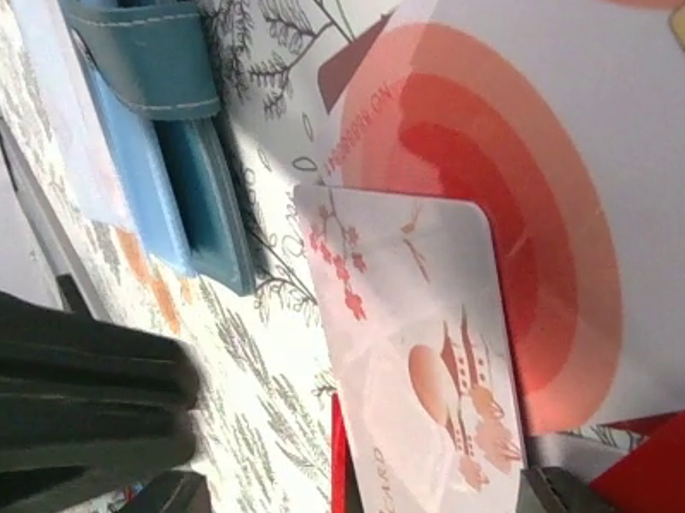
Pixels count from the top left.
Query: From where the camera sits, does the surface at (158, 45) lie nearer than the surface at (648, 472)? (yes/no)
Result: no
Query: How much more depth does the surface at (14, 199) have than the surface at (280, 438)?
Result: 51.0cm
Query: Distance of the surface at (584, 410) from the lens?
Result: 8.3cm
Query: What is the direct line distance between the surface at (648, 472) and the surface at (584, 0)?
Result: 4.8cm
